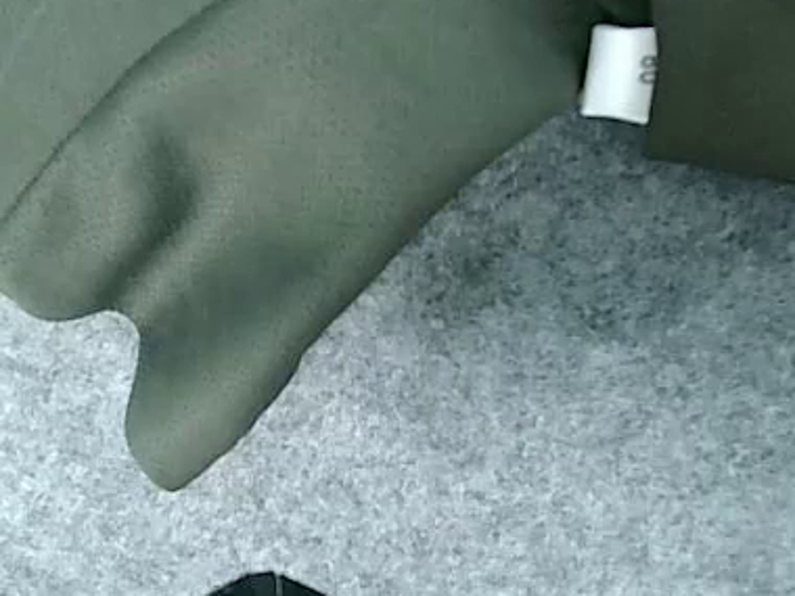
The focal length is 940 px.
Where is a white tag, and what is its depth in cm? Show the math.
Position in the image: (622, 72)
Endpoints: (613, 119), (626, 28)
Size in pixels = sqrt((626 - 613)^2 + (119 - 28)^2) = 92 px
True size: about 1.3 cm
Depth = focal length * true size / size in pixels = 940 * 1.3 / 92 = 13.3 cm
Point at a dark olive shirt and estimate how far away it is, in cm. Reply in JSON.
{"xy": [296, 189], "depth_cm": 13.1}
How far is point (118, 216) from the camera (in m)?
0.14
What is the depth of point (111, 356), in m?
0.18
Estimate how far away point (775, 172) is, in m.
0.15
